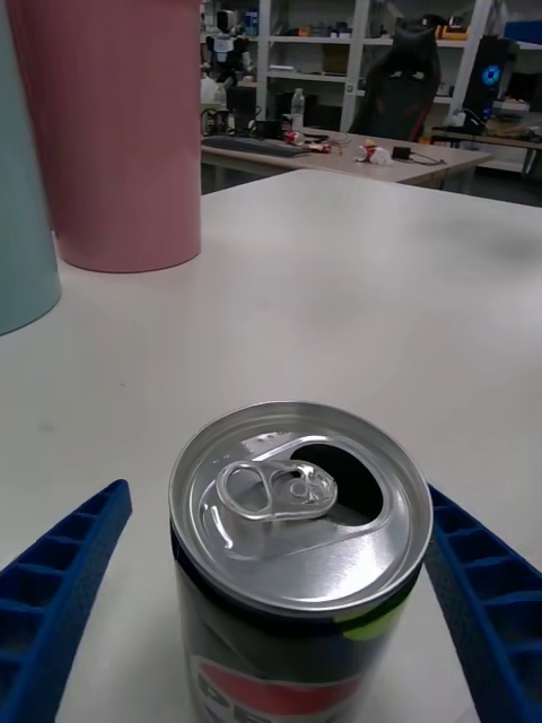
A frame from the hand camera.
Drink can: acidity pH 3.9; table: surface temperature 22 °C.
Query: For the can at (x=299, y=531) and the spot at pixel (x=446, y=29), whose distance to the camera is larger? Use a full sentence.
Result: Of the can at (x=299, y=531) and the spot at pixel (x=446, y=29), the camera is farther from the spot at pixel (x=446, y=29).
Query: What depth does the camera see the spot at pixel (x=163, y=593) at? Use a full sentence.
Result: The estimated depth of the spot at pixel (x=163, y=593) from the camera is 17.2 cm.
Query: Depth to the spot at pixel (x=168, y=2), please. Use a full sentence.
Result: The depth of the spot at pixel (x=168, y=2) is 33.2 cm.
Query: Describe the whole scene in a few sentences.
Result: An opened drink can stands on a white table between two blue ribbed gripper fingers. Behind it on the left are a pink cylindrical container and a pale blue-green one. Further back there is a cluttered desk, a dark chair and shelves full of equipment.
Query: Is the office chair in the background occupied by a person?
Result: No, it's empty.
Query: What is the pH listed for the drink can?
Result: pH 3.9
